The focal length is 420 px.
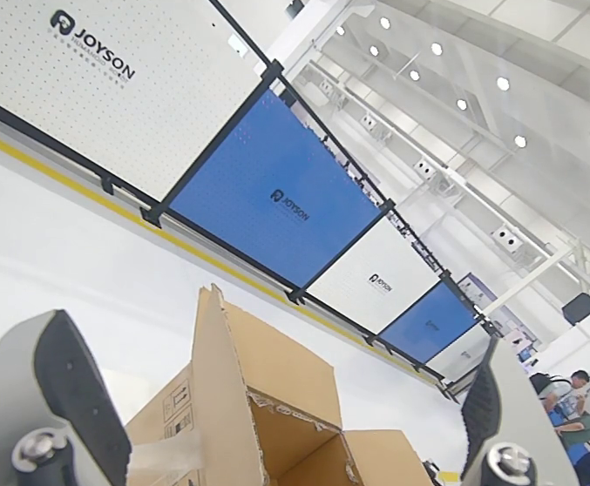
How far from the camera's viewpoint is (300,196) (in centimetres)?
304.1

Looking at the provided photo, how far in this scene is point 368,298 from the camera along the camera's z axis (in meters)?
4.11

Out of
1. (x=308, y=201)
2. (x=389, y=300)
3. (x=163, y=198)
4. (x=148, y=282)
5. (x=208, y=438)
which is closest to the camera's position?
(x=208, y=438)

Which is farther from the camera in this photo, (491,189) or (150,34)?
(491,189)

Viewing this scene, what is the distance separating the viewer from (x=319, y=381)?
2.169 feet

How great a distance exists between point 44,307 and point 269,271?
205.4 cm

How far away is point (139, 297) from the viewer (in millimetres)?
1903

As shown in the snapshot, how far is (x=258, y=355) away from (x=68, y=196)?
191.6cm

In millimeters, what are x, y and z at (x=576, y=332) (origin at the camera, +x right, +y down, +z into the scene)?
(4601, 1432, 6666)

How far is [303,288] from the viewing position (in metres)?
3.63

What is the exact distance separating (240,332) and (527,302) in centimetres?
925.8

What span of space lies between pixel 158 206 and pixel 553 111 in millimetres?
8749

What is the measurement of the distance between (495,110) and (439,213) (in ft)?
8.25

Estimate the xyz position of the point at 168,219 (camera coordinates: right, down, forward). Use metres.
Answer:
(-0.830, -0.153, 2.792)

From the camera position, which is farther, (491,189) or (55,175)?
(491,189)

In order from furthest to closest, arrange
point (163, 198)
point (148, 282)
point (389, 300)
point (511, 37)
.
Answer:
point (511, 37), point (389, 300), point (163, 198), point (148, 282)

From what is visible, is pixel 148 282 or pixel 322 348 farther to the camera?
pixel 322 348

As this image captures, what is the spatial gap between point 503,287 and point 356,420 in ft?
22.82

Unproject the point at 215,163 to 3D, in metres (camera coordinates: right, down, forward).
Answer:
(-0.480, -0.478, 2.644)

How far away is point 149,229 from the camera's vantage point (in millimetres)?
2514

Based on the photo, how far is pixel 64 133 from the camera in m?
2.20

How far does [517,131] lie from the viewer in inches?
374.29

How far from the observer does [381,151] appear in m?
9.23
